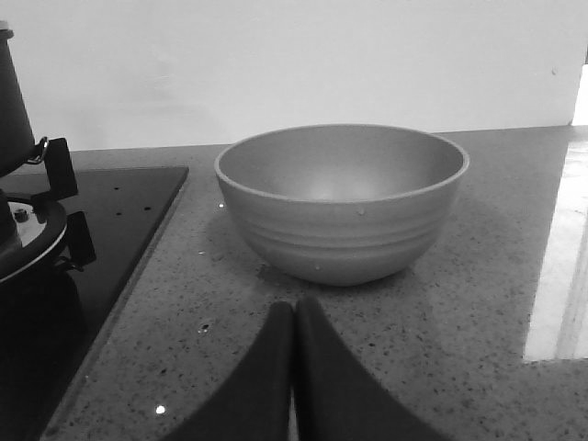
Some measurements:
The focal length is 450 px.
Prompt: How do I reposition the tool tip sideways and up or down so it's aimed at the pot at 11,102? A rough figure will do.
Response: 183 mm to the left and 34 mm up

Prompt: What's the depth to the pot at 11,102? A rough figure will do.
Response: 294 mm

